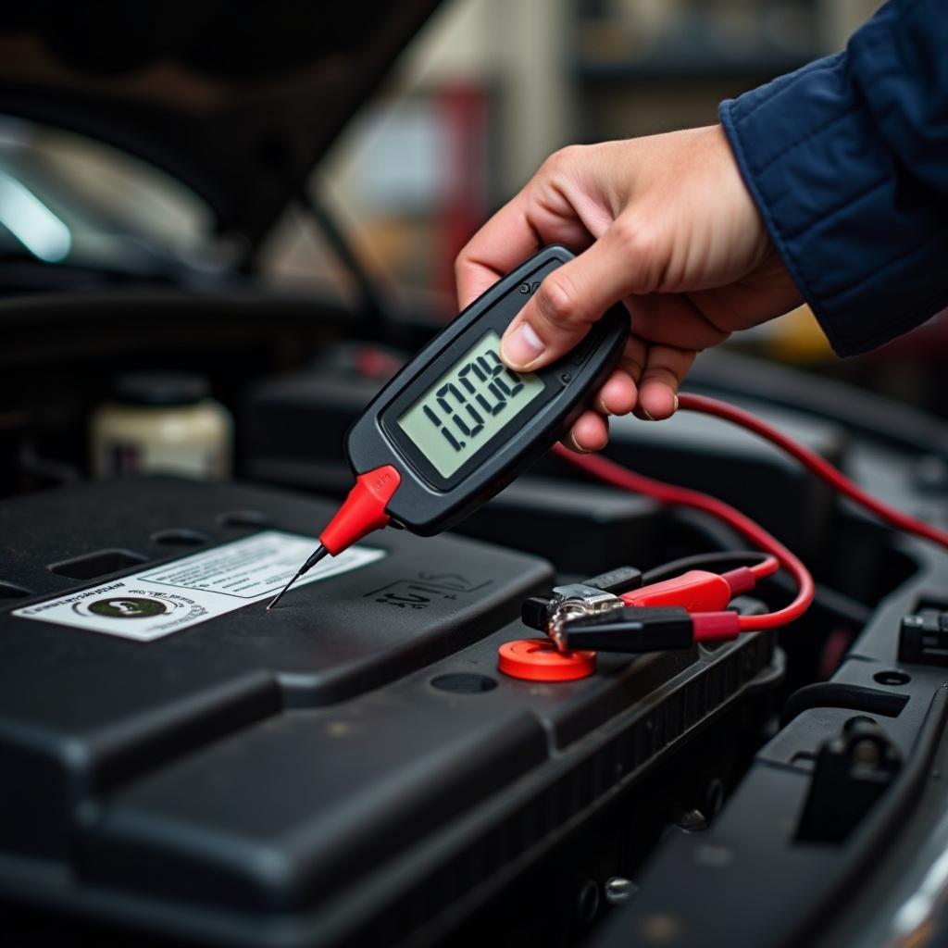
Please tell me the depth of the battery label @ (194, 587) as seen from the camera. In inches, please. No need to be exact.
Somewhere near 26 inches.

